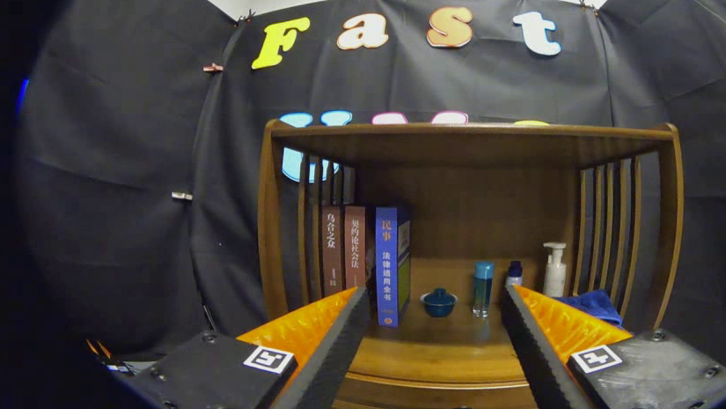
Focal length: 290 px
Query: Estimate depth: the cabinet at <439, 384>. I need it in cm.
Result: approximately 32.3 cm
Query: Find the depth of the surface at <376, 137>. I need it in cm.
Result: approximately 36.3 cm
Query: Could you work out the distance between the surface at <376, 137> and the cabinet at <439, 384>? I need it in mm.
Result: approximately 403 mm
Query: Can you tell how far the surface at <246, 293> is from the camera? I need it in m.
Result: approximately 1.252 m
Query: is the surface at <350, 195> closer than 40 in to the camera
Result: yes
